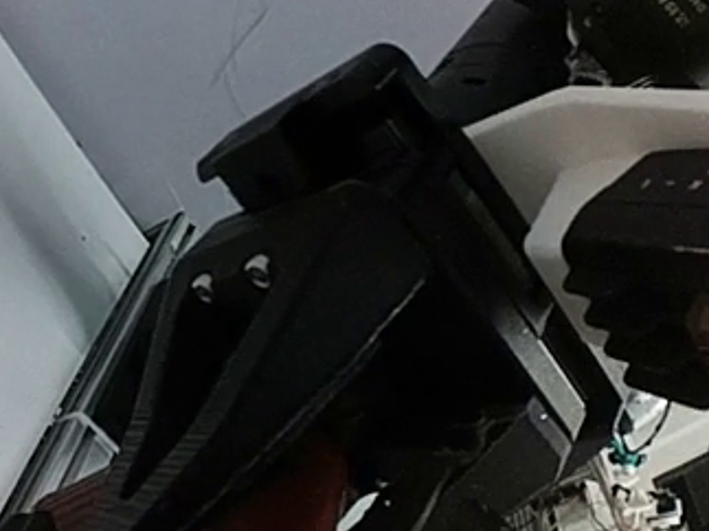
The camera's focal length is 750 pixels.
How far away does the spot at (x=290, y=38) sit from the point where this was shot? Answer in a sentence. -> In this image, the depth of the spot at (x=290, y=38) is roughly 65.3cm.
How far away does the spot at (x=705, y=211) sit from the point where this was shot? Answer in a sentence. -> In this image, the depth of the spot at (x=705, y=211) is roughly 9.7cm.
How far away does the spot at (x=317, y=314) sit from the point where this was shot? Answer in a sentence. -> In this image, the depth of the spot at (x=317, y=314) is roughly 12.4cm.
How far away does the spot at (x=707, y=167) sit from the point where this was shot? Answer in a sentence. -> In this image, the depth of the spot at (x=707, y=167) is roughly 10.4cm.
